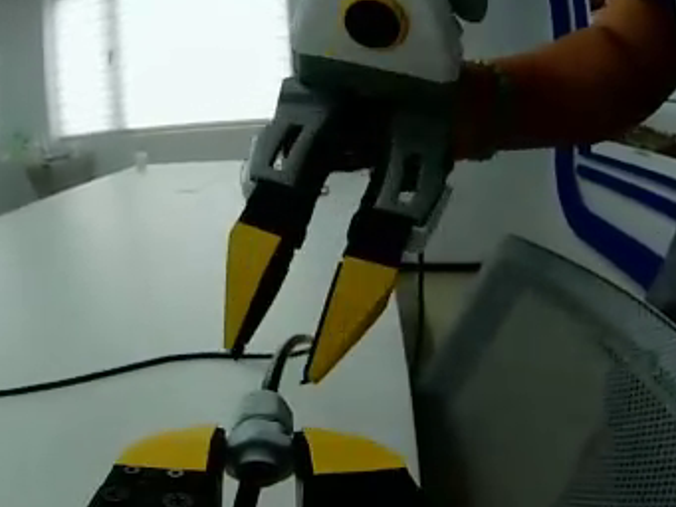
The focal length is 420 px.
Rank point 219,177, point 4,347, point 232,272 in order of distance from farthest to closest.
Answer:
point 219,177, point 4,347, point 232,272

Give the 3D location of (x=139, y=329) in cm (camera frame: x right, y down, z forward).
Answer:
(-24.9, 10.0, 48.5)

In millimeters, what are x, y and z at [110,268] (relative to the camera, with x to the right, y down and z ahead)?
(-408, 29, 676)

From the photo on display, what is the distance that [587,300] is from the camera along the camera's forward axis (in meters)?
0.254

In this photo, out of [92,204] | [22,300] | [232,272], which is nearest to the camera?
[232,272]

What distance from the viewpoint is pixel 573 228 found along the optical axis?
2097 mm

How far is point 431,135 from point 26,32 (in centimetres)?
360.6

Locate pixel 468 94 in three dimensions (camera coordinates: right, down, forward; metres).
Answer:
(0.083, -0.095, 0.236)

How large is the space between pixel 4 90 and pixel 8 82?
80 millimetres

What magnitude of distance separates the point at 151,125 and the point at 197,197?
1679 millimetres

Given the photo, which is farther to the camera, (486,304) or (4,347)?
(4,347)

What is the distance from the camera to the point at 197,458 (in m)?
0.087

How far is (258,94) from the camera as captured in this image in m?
2.430

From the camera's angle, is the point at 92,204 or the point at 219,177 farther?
the point at 219,177

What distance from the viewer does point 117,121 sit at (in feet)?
8.340

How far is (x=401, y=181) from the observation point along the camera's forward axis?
17.7cm

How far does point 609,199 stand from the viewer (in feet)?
5.682

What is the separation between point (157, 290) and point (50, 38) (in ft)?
10.023

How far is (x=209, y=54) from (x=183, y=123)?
49.6 cm

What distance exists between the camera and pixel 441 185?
0.579 feet

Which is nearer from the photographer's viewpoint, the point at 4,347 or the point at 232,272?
the point at 232,272

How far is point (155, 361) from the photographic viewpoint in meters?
0.424

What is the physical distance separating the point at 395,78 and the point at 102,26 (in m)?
3.106
